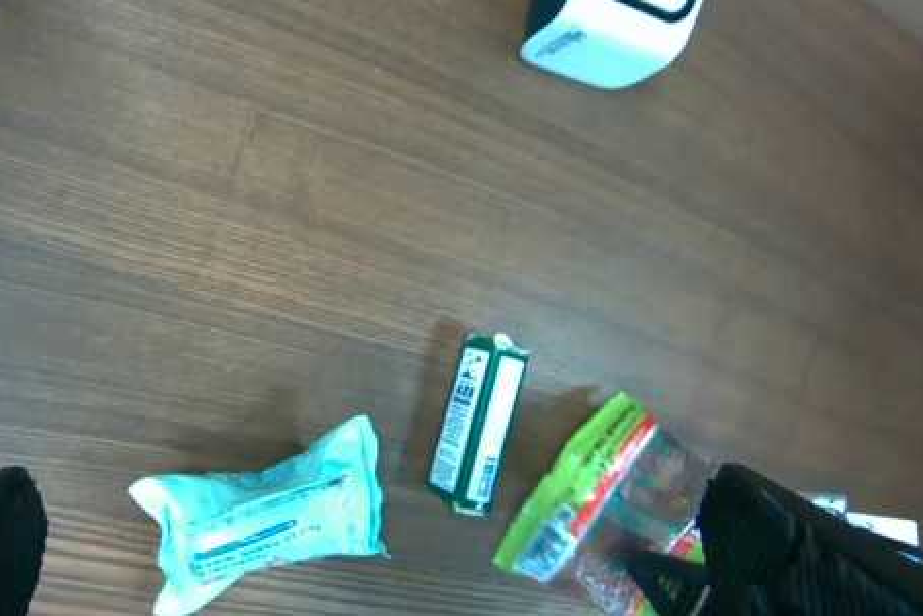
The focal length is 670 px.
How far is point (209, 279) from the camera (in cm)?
34.8
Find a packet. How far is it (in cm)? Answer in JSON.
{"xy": [244, 522], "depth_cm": 30.9}
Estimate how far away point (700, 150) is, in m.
0.48
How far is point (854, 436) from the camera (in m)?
0.56
